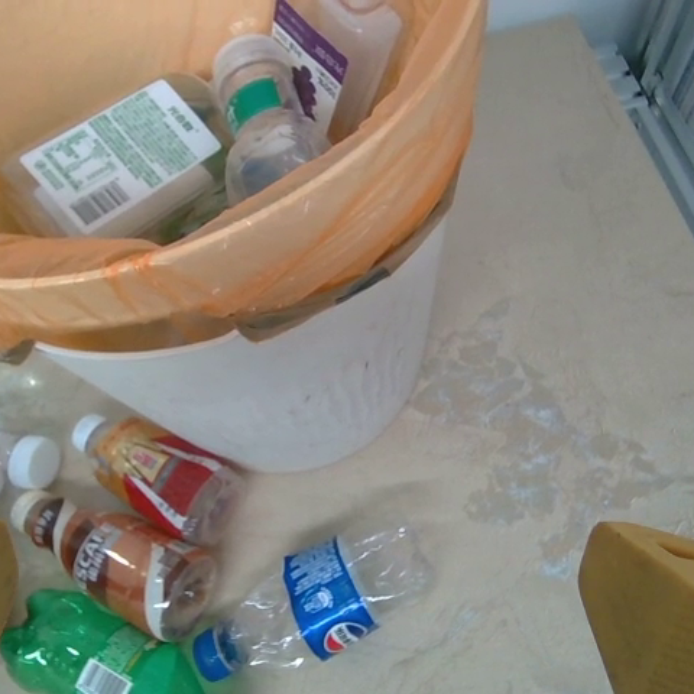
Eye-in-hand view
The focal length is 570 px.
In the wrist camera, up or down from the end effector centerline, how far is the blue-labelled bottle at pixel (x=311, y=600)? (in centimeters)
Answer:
21.8 cm down.
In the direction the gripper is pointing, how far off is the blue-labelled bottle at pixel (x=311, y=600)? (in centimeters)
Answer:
16.6 cm.
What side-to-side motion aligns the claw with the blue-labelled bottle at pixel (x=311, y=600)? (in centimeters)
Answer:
0.8 cm right.
